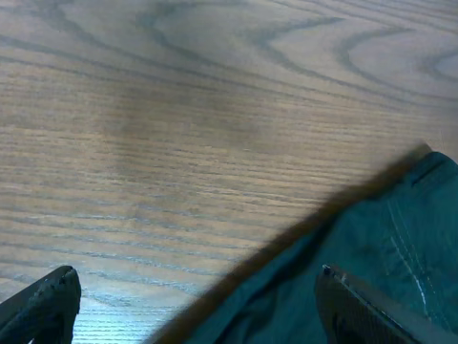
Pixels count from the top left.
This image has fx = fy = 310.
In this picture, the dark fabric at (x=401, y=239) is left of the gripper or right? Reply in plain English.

Right.

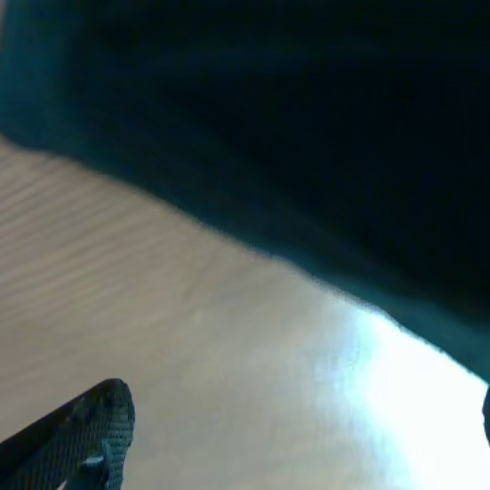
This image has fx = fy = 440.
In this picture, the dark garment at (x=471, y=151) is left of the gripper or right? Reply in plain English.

Right.

